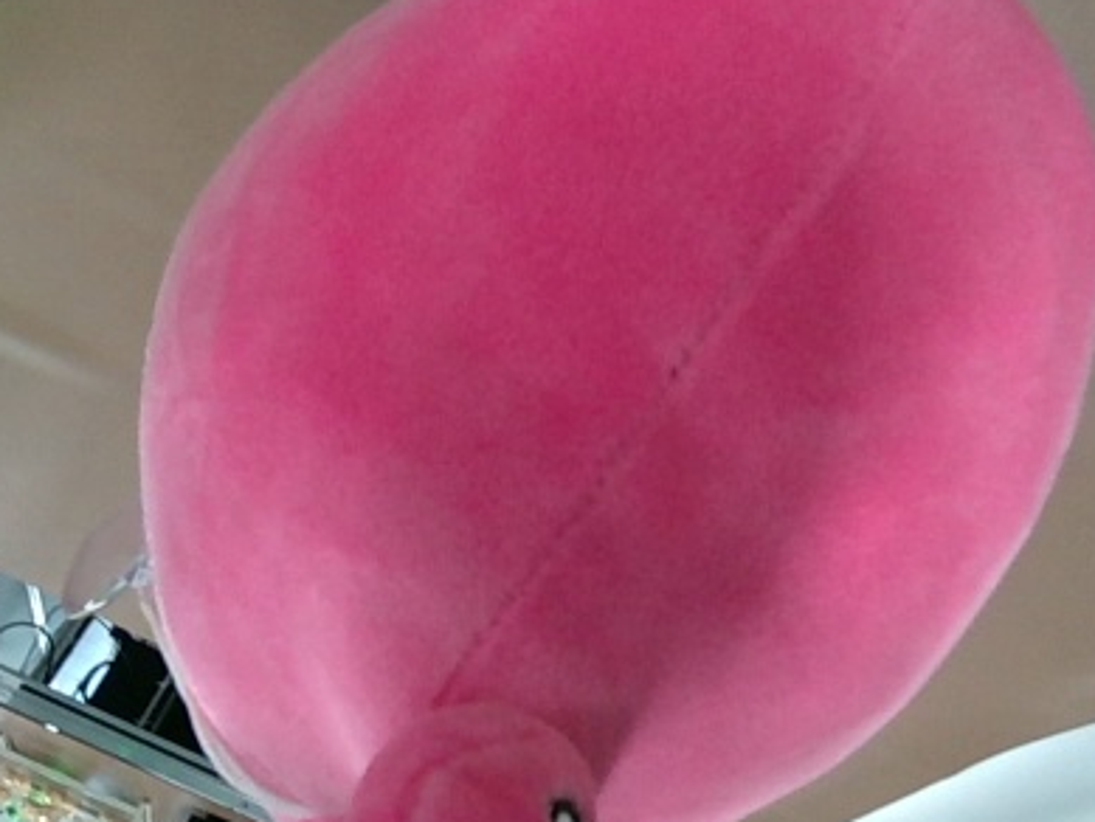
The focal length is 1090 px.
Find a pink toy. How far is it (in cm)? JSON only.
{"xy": [620, 350], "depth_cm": 13.5}
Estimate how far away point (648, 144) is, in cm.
13.6
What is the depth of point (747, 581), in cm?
14.4
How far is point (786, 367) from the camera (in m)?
0.141
